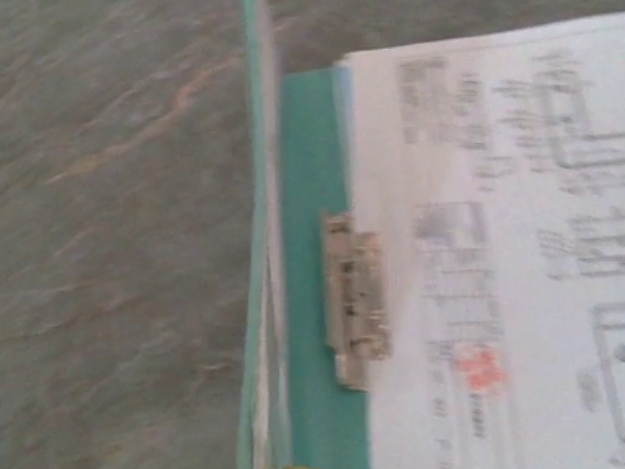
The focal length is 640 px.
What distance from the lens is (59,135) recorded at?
0.410 meters

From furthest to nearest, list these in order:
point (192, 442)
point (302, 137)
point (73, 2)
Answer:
point (73, 2), point (302, 137), point (192, 442)

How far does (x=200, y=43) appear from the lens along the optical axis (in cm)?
43.1

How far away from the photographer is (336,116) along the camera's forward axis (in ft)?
1.250

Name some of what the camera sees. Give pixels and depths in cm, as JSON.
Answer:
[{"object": "thin teal card folder", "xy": [310, 208], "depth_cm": 35.3}]

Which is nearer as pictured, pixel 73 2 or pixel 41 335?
pixel 41 335

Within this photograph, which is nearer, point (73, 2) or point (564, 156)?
point (564, 156)

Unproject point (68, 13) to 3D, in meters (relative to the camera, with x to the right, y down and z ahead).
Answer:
(-0.179, -0.162, 0.466)

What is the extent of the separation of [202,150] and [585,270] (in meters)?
0.221

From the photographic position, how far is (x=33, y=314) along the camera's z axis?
13.71 inches

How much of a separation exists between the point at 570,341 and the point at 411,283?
0.077m

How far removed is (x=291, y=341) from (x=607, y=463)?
149mm

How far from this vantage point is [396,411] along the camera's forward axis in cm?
29.3

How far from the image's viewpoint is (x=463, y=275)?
32.1 centimetres

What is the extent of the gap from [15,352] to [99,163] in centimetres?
12.7

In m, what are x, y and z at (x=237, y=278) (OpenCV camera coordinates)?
(-0.040, 0.024, 0.340)

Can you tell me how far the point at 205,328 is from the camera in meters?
0.329

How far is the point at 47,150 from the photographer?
405mm
